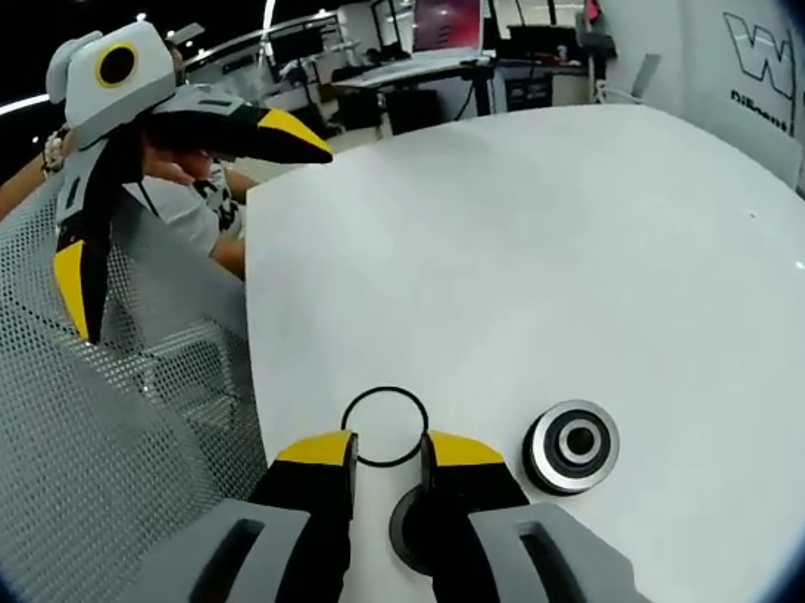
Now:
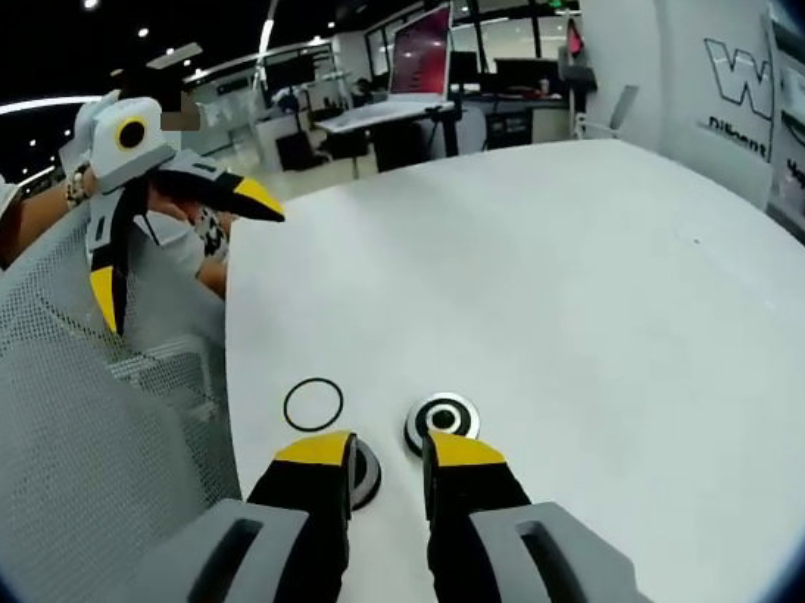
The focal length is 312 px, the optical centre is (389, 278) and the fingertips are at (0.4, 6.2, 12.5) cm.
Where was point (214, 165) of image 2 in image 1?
[227, 99]
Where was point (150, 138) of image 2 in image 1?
[142, 70]
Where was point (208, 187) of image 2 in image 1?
[220, 126]
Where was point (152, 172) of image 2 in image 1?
[144, 118]
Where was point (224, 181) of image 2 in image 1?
[242, 116]
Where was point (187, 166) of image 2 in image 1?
[191, 105]
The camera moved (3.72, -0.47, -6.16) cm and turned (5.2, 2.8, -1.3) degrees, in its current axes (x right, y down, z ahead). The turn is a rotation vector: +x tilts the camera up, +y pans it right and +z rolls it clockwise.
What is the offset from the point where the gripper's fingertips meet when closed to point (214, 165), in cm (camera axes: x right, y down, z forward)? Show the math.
In image 1: (227, 99)
Lens distortion: too large to triangulate
Depth by eye ~ 22.0 cm
Right of the camera ~ -14.8 cm
Down from the camera ~ -9.5 cm
From the fingertips = (right, down, depth) - fingertips = (-14.8, -9.5, 22.0) - (0.4, 6.2, 12.5) = (-15.2, -15.7, 9.5) cm
Between the fingers? no
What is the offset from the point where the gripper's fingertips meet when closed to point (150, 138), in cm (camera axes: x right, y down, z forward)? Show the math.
In image 1: (142, 70)
Lens distortion: too large to triangulate
Depth by eye ~ 17.4 cm
Right of the camera ~ -18.9 cm
Down from the camera ~ -11.1 cm
From the fingertips = (right, down, depth) - fingertips = (-18.9, -11.1, 17.4) - (0.4, 6.2, 12.5) = (-19.3, -17.3, 4.9) cm
Between the fingers? no
